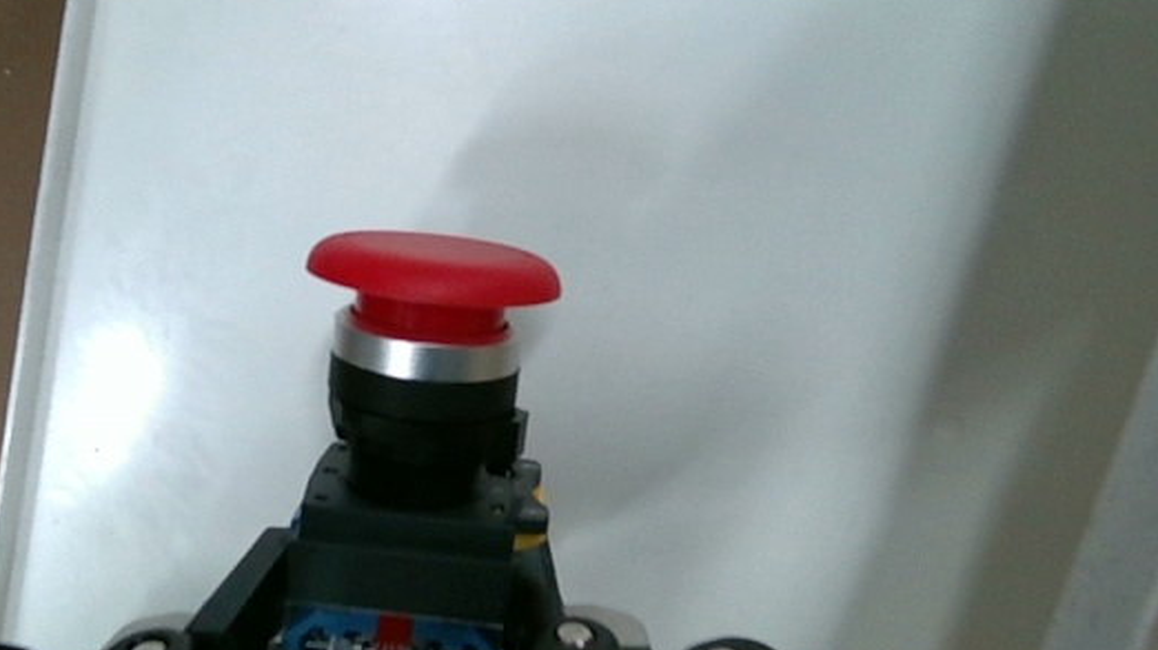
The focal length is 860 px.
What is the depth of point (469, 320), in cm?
13.0
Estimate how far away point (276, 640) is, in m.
0.132
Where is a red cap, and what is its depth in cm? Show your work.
Location: (433, 289)
Edge pixels: (318, 276), (550, 300)
Apparent size = √((550 − 318)² + (300 − 276)²) = 233 px
True size ≈ 3.6 cm
Depth = focal length × true size / apparent size = 860 × 3.6 / 233 = 13.3 cm
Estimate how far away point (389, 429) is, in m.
0.126
